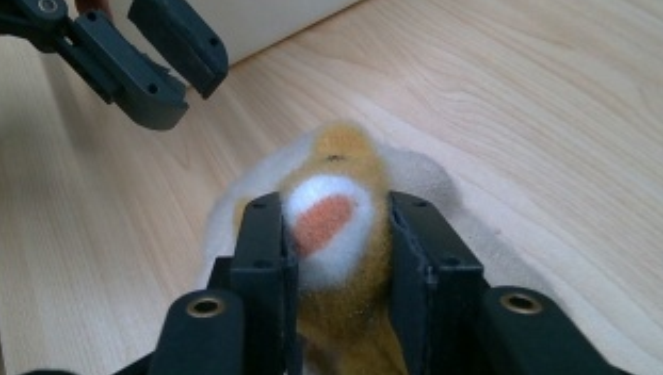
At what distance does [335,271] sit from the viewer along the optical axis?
9.0cm

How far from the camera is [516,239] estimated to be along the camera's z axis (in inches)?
8.74

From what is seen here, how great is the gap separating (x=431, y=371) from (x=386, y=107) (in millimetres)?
216

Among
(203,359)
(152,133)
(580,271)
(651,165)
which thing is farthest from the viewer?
(152,133)

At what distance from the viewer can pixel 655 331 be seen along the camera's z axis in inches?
7.62

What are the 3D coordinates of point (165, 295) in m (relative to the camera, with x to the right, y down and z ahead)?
(-0.083, 0.054, 0.224)

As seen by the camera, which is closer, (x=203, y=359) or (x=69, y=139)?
(x=203, y=359)

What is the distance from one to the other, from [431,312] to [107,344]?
0.636 ft

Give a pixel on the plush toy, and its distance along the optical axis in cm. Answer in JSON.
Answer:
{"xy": [331, 231], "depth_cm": 9.2}

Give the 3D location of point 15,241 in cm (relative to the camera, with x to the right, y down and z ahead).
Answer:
(-18.1, 3.1, 25.1)

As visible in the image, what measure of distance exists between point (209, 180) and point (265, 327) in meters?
0.20

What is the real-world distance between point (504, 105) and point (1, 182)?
0.31 meters

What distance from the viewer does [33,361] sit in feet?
0.69

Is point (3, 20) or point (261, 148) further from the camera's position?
point (261, 148)

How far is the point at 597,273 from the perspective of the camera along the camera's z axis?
20.9 cm

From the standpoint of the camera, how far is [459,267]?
7.2 cm

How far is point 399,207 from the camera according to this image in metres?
0.10

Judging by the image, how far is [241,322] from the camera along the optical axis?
0.209 ft
